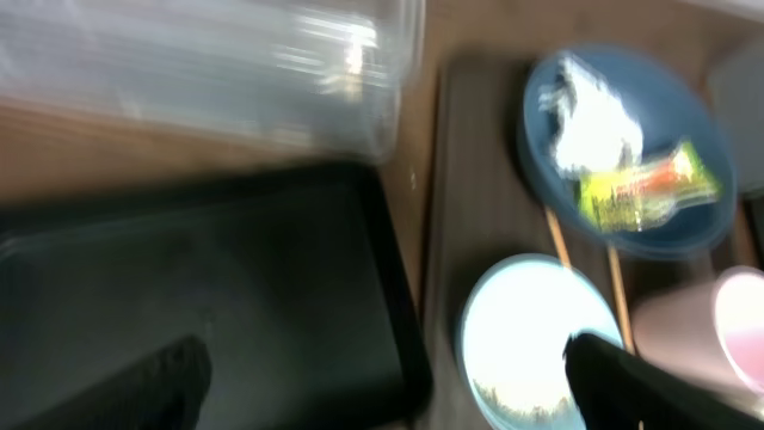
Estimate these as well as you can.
the dark-blue bowl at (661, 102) sideways correction (inches; positive means right):
10
the dark-blue bowl ahead of fingertips along the gripper's axis (inches):
12
